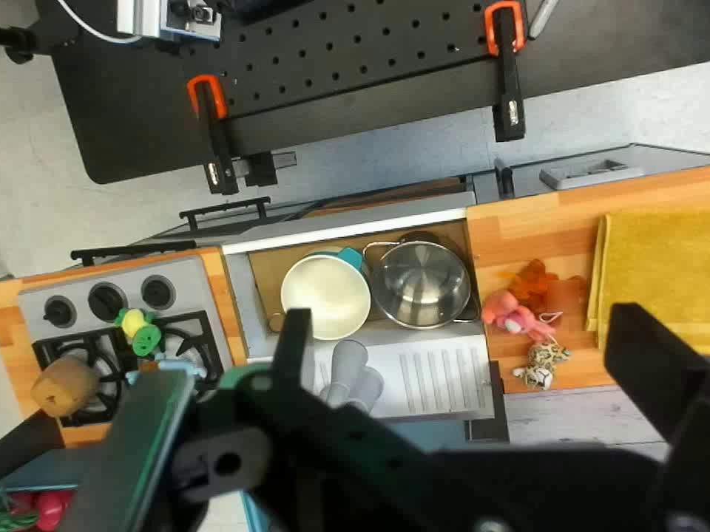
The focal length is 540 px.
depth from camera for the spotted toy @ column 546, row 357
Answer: 63.2 cm
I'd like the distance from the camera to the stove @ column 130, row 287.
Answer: 75.0 cm
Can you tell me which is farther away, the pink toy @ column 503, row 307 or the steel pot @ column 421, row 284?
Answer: the steel pot
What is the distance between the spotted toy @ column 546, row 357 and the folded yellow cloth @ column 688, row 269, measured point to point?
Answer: 18.2 cm
